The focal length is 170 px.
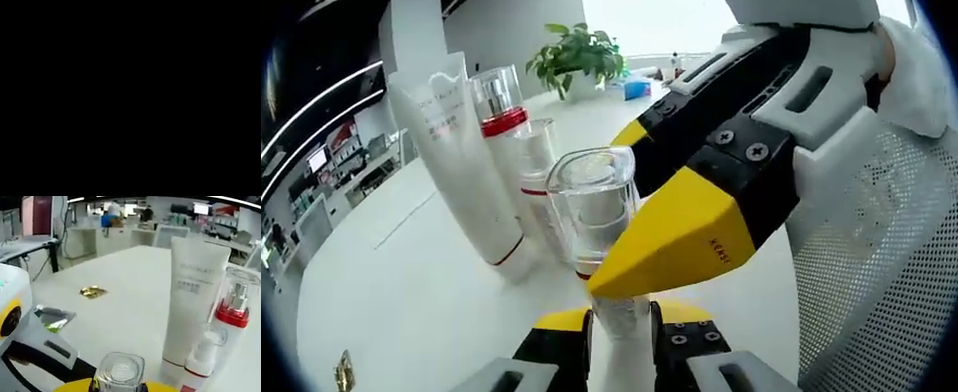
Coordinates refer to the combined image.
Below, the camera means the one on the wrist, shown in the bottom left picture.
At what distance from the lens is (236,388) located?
0.189m

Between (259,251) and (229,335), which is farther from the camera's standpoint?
(259,251)

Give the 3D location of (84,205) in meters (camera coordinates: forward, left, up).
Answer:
(4.669, 1.422, 2.856)

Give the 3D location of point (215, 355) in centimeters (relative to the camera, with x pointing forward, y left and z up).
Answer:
(13.0, -7.8, -5.4)

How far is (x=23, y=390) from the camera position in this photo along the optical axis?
0.090 m

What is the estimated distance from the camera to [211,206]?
13.791 feet

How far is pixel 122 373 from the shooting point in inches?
3.94

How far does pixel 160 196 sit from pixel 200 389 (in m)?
5.525

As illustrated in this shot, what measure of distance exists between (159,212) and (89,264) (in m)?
4.837

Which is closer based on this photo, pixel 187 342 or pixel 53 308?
pixel 187 342

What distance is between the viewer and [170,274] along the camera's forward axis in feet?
2.060

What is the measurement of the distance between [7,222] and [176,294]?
561.1 cm

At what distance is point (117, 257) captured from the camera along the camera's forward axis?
0.841 meters

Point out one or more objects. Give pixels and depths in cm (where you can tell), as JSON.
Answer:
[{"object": "clear-capped bottle", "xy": [119, 386]}, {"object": "white tube", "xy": [189, 301], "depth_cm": 16.7}, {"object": "red-collared bottle", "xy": [233, 305], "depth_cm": 14.3}]

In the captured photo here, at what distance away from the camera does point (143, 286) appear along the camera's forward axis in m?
0.519

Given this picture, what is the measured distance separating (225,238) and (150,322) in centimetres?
304.4

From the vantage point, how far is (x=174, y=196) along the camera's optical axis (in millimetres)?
4462

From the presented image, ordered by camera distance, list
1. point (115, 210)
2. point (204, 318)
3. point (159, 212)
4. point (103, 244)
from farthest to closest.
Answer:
point (159, 212)
point (115, 210)
point (103, 244)
point (204, 318)
